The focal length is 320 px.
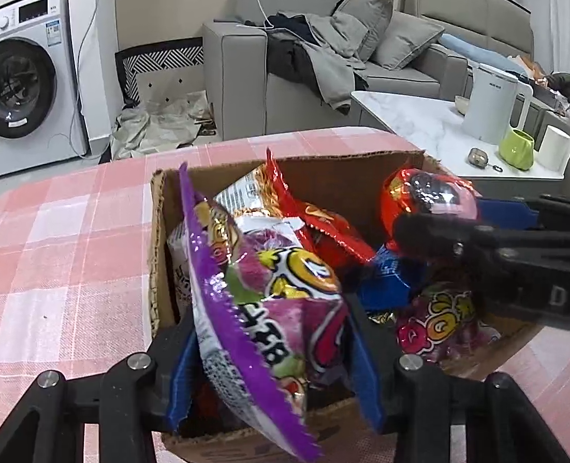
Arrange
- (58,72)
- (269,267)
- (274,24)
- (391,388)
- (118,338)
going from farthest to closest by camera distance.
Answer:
(274,24)
(58,72)
(118,338)
(269,267)
(391,388)

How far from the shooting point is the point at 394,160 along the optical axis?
245 mm

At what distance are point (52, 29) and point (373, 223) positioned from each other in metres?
1.705

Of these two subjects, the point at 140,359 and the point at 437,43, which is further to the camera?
the point at 437,43

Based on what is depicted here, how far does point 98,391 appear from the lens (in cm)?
6.7

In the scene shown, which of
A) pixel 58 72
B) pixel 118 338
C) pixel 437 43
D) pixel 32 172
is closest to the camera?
pixel 118 338

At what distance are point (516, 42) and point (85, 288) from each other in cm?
424.1

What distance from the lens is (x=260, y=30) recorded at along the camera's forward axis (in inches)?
52.20

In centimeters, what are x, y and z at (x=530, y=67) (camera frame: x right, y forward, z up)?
(268.9, 232.2, 173.0)

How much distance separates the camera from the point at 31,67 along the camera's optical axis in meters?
1.060

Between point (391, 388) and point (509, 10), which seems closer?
point (391, 388)

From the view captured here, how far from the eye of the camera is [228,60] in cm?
126.3

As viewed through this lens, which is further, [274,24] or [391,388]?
[274,24]

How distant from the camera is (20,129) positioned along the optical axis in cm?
116.5

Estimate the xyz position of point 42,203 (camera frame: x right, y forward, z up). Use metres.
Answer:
(-0.350, 0.362, 0.037)

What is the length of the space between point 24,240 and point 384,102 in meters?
1.199

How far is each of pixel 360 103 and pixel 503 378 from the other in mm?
1185

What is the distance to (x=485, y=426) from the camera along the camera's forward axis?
0.190ft

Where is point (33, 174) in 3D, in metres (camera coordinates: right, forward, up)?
(-1.397, 1.350, 0.301)

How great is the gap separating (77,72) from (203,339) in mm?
1754

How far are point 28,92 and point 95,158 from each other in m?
0.571

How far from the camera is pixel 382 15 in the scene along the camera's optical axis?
5.282 feet

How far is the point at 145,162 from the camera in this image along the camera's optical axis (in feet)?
1.485
